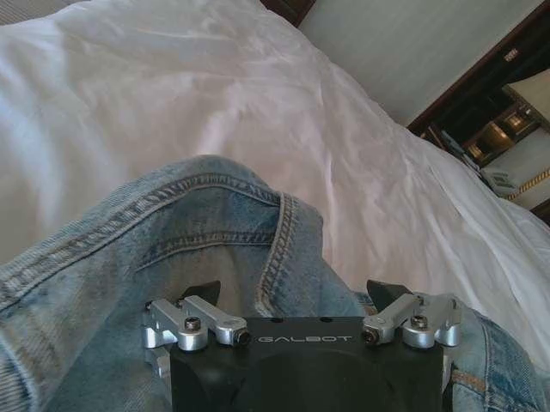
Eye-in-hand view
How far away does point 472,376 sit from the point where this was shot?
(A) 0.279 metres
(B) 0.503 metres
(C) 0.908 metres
A
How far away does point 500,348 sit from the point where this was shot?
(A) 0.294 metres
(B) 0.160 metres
A
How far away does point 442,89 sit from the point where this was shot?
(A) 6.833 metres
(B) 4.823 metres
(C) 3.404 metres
C
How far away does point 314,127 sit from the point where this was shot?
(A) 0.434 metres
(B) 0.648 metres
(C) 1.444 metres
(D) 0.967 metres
B
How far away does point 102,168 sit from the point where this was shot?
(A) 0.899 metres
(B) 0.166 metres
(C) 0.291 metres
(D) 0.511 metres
C
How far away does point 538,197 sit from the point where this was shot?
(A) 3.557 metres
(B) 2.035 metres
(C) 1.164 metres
B
